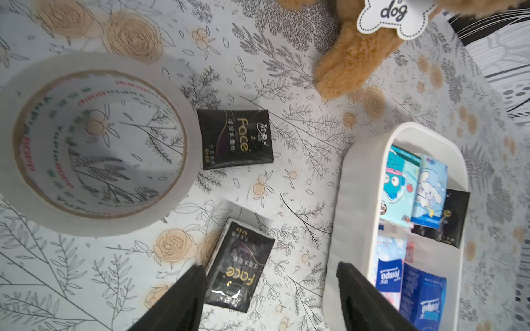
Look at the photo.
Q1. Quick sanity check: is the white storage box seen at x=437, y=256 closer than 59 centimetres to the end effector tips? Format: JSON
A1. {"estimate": true}

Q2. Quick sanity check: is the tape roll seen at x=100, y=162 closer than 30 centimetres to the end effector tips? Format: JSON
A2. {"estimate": true}

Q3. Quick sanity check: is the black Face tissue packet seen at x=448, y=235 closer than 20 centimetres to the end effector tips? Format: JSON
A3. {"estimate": false}

